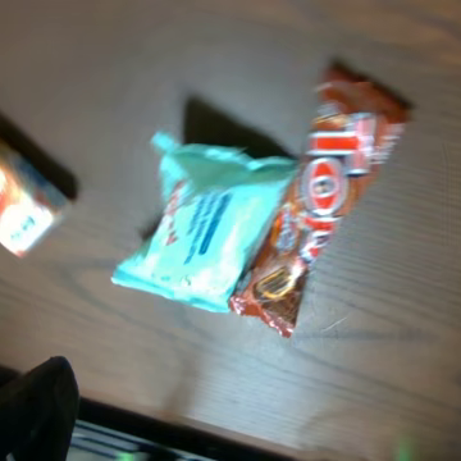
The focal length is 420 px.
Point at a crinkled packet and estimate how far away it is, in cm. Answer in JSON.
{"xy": [360, 119], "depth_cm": 22.1}
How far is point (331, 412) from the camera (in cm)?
36.5
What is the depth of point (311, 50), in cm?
22.1
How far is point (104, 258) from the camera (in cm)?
32.1
